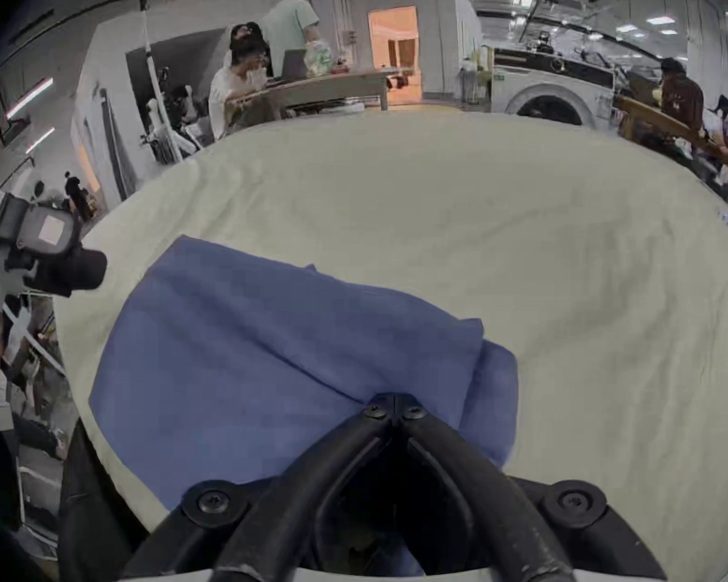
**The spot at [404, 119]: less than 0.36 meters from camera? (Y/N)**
N.

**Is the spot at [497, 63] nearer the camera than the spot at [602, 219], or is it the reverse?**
The spot at [602, 219].

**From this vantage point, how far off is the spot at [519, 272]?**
0.164 meters.

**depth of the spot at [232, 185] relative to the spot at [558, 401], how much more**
0.296 meters.

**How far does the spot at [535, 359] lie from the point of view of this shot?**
0.121 meters.

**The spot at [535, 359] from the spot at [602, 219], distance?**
0.208 meters.

